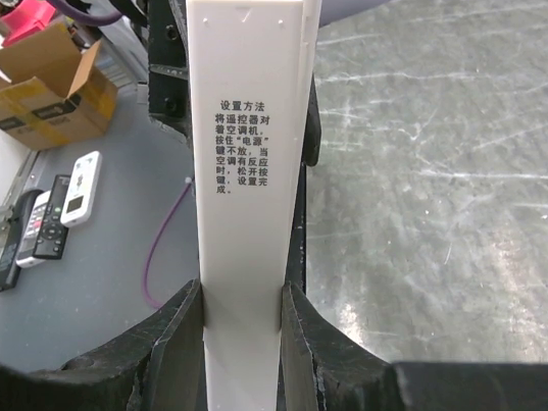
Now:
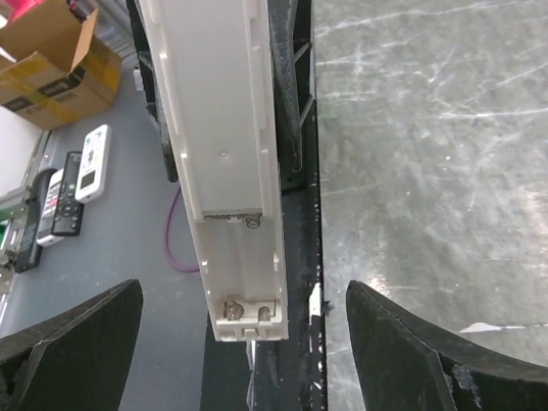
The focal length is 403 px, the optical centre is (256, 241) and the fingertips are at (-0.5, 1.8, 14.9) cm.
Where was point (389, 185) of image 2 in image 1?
[371, 233]
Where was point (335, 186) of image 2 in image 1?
[320, 230]
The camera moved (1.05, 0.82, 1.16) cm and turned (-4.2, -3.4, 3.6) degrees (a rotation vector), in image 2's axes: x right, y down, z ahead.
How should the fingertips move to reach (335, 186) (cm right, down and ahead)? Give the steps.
In image 1: (320, 230)
Lens distortion: small
Corrected for the turn = (320, 230) rotated by (4.2, 3.4, -3.6) degrees = (343, 195)
Shift in y = 195 - 186 = 9 px, too small to triangulate
Depth ~ 39.2 cm
Right of the camera = (x - centre x) * depth / focal length = (335 - 256) * 39.2 / 403 = 7.7 cm
Down from the camera = (y - centre y) * depth / focal length = (186 - 241) * 39.2 / 403 = -5.3 cm
Offset = (right, down, depth) - fingertips = (7.7, -5.3, 39.2) - (-0.5, 1.8, 14.9) = (8.2, -7.1, 24.3) cm
Between the fingers? no
